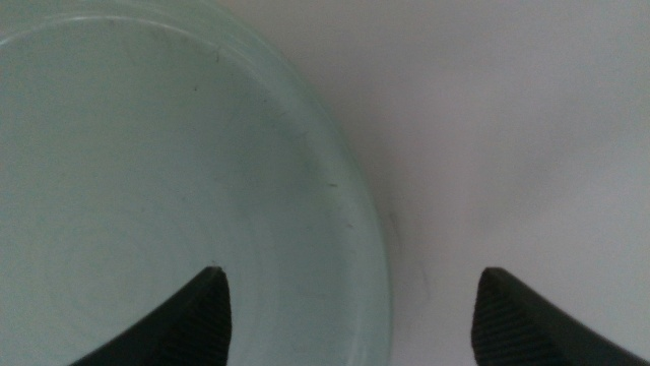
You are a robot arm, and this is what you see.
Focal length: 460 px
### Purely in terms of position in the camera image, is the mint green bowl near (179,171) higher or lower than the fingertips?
higher

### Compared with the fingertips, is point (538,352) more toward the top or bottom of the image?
bottom

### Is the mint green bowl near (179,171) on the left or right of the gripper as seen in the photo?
left

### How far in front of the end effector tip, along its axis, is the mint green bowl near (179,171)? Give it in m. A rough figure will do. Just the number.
0.04

